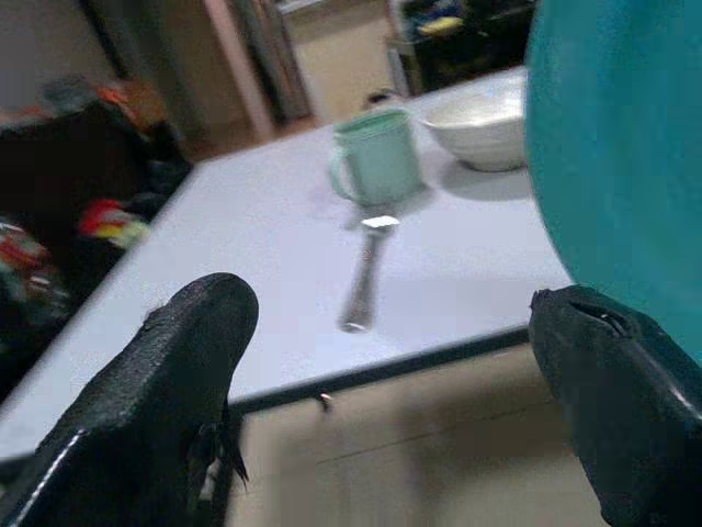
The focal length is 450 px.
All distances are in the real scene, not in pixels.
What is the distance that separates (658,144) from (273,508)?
94.1cm

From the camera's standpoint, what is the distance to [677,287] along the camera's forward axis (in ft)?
0.525

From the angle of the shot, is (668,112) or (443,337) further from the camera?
(443,337)

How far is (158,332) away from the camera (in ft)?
0.235

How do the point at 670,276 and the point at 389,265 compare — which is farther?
the point at 389,265

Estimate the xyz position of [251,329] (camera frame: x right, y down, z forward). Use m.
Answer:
(-0.024, 0.015, 0.102)

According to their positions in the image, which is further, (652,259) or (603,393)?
(652,259)

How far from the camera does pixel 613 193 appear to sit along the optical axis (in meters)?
0.167

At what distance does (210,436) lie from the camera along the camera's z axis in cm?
7.5

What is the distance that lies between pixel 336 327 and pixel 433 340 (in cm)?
7.3

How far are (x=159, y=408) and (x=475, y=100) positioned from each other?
1.748ft

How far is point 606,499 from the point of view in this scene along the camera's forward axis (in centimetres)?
7.4

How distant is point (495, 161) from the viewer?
0.438m

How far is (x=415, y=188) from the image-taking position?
45.4 cm

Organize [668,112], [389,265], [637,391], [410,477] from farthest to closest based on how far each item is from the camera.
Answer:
[410,477]
[389,265]
[668,112]
[637,391]

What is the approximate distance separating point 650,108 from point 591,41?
32mm

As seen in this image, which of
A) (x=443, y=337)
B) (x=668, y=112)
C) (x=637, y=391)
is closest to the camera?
(x=637, y=391)

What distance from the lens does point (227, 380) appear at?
86 mm

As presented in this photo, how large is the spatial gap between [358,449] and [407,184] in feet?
2.216

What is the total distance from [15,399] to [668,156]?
45.9 cm

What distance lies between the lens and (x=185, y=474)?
0.226ft

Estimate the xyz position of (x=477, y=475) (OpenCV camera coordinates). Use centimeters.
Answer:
(23.2, 39.9, 83.7)

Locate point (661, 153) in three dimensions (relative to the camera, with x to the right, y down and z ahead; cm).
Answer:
(11.0, -4.0, 15.8)
